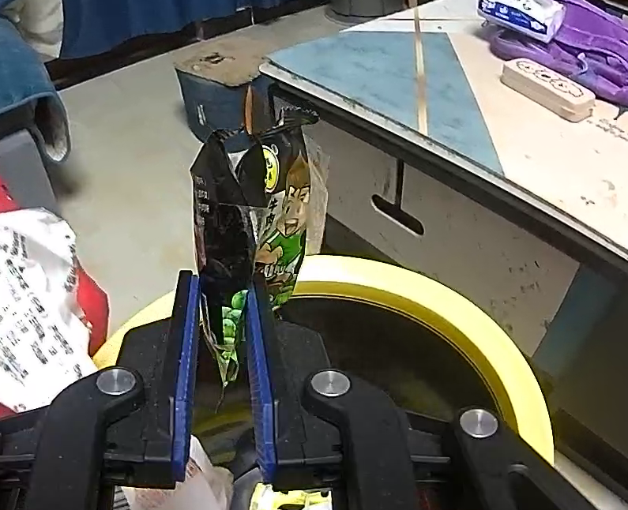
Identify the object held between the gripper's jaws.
It is a crumpled black snack wrapper with green and cartoon artwork on it.
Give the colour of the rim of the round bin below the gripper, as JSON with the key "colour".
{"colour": "yellow"}
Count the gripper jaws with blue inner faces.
There are two jaws with blue inner faces.
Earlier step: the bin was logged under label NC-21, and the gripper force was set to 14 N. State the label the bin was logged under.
Label NC-21
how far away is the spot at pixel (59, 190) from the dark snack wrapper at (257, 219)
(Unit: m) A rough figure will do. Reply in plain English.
The distance of the dark snack wrapper at (257, 219) from the spot at pixel (59, 190) is about 1.3 m.
